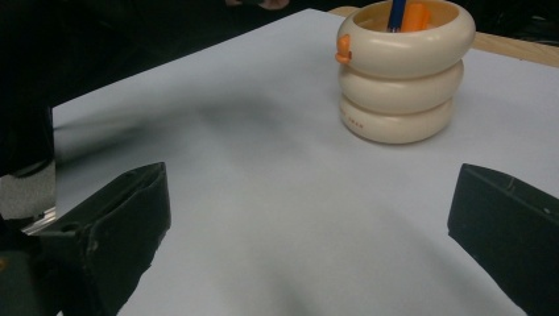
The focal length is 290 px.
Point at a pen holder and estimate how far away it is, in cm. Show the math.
Position in the image: (402, 67)
Edges: (339, 71), (462, 71)
Span in pixels = 462 − 339 = 123 px
Real span ≈ 9.4 cm
Distance = focal length × real span ÷ span in pixels = 290 × 9.4 ÷ 123 = 22.2 cm
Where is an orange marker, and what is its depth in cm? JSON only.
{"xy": [415, 15], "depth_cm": 24.4}
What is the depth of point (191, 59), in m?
0.491
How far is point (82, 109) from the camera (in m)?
0.421
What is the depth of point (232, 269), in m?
0.197
